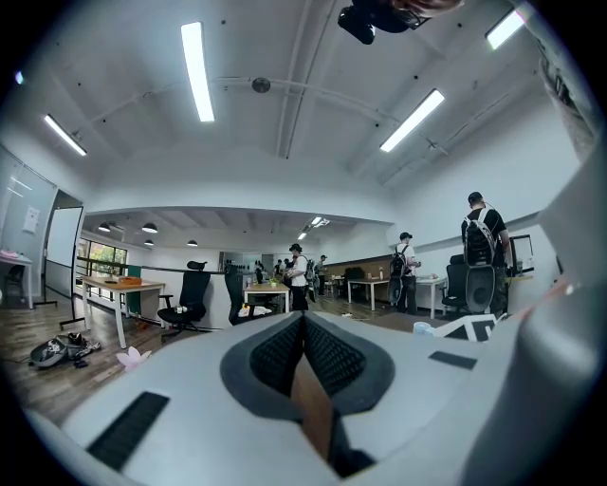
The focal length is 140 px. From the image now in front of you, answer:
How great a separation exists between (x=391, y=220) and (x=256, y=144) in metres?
3.490

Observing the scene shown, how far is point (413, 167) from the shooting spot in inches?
95.33

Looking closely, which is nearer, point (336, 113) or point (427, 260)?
point (336, 113)

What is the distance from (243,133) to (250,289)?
9.497 ft

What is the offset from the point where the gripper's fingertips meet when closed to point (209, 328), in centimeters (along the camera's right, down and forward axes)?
(-145.5, 131.6, 169.1)

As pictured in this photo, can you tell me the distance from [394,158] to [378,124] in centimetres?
95.3

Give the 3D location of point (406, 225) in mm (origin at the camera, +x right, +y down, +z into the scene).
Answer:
(2478, -380, 2939)

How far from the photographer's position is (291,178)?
8.987 feet

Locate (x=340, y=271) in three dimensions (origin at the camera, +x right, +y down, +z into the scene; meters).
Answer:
(1.681, 1.300, 6.095)

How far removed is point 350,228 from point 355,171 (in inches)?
108.74

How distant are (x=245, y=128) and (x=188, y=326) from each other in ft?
11.293

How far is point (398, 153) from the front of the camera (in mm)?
2366

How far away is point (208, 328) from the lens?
1794 millimetres

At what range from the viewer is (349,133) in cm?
221.9

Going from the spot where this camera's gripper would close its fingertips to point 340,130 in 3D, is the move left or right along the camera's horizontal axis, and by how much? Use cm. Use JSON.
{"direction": "right", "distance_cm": 70.8}

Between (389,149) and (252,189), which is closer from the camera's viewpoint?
(389,149)

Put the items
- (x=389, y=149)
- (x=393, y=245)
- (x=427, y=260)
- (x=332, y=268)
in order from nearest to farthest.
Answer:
1. (x=389, y=149)
2. (x=427, y=260)
3. (x=393, y=245)
4. (x=332, y=268)

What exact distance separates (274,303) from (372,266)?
127.92 inches

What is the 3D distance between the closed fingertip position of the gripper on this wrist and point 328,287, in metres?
6.608

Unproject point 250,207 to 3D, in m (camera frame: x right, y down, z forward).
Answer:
(-0.909, -0.610, 2.440)

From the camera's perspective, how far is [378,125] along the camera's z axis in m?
1.913

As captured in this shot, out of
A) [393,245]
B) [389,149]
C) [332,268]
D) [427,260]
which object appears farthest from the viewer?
[332,268]

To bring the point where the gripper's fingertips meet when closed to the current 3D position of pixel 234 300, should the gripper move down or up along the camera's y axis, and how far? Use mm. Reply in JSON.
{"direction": "down", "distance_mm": 722}

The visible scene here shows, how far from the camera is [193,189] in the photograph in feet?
7.356

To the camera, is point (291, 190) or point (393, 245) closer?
point (291, 190)

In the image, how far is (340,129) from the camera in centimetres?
215.6

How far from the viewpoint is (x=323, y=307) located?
156.08 inches
